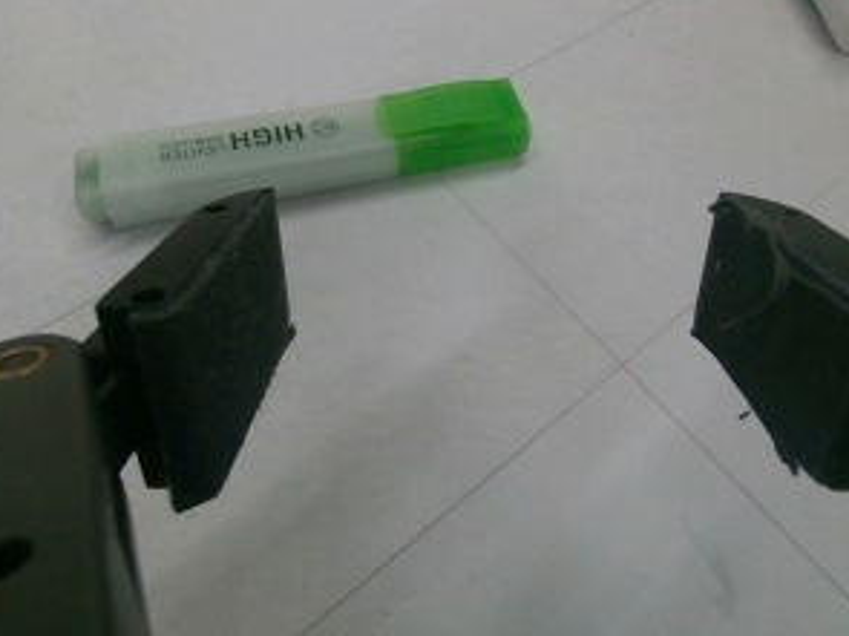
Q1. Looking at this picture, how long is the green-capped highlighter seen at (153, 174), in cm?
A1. 11.8 centimeters

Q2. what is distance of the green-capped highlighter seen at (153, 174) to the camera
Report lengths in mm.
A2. 156 millimeters

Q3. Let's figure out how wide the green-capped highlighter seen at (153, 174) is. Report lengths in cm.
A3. 2.2 centimeters

